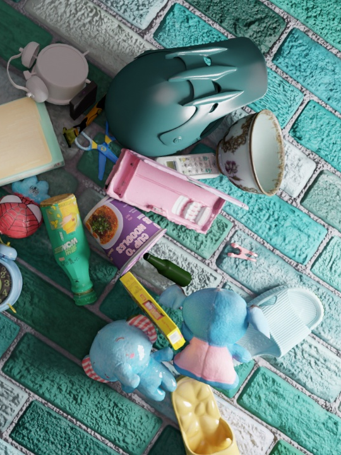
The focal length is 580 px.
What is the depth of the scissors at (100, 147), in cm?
112.5
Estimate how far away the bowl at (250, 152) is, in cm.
109.6
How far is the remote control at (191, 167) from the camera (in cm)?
111.9
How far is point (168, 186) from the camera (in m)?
0.989
